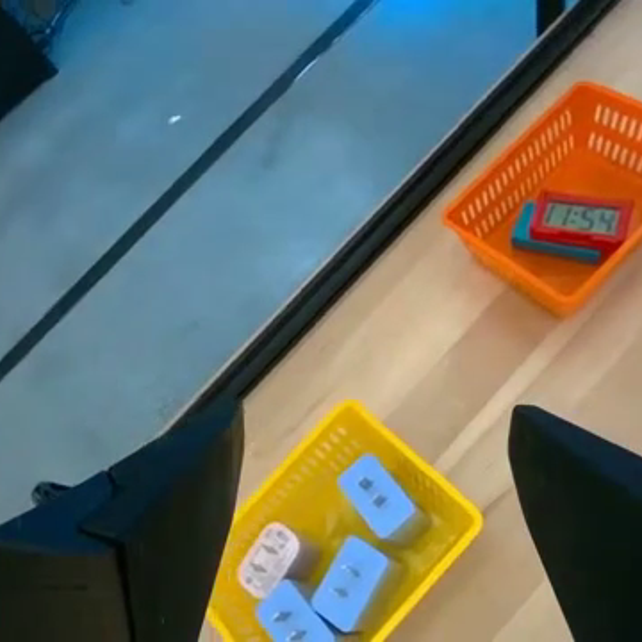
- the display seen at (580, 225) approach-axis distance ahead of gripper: 30 centimeters
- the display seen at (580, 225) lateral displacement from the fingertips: 17 centimeters to the right
